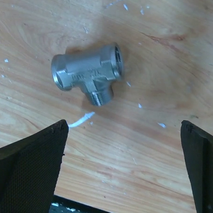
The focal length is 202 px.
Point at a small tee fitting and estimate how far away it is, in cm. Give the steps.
Position in the image: (86, 74)
Edges: (56, 85), (122, 71)
Size in the image = √((122 − 56)² + (85 − 71)²) = 67 px
Actual size ≈ 4.5 cm
Depth = focal length × actual size / size in the image = 202 × 4.5 / 67 = 13.6 cm
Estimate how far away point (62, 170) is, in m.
0.206
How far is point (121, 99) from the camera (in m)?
0.163
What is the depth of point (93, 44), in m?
0.143
